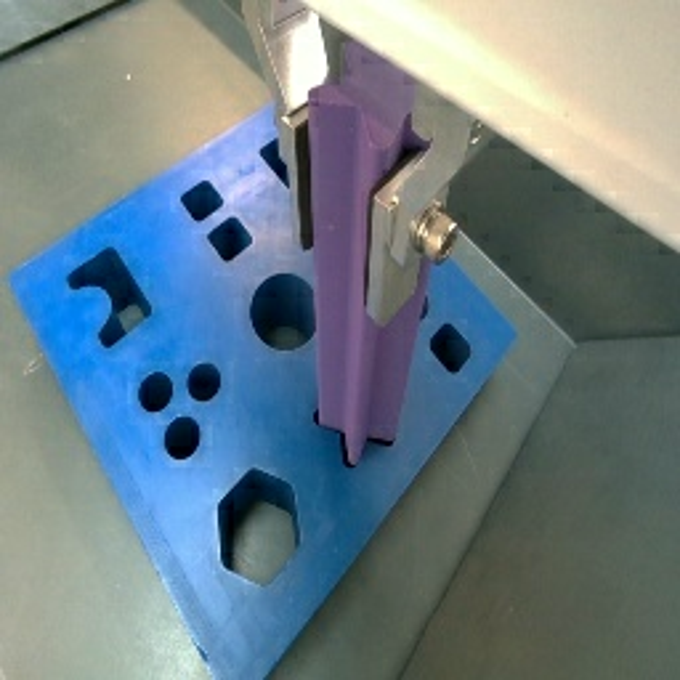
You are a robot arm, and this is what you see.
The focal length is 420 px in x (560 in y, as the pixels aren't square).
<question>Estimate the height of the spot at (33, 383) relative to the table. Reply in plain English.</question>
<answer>It's 0.0 centimetres up.</answer>
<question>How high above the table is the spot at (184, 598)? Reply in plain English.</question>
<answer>It's 5.0 centimetres up.</answer>
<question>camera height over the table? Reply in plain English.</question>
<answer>The camera is at 26.5 centimetres.</answer>
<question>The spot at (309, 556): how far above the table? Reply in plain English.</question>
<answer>Its height is 4.9 centimetres.</answer>
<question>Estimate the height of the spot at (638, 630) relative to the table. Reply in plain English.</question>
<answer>Its height is 7.9 centimetres.</answer>
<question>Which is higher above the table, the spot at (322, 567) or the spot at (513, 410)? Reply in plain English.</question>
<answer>It's the spot at (322, 567).</answer>
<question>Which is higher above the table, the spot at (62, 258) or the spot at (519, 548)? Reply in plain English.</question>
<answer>It's the spot at (62, 258).</answer>
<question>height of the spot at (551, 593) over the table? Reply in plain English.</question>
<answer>It's 5.0 centimetres up.</answer>
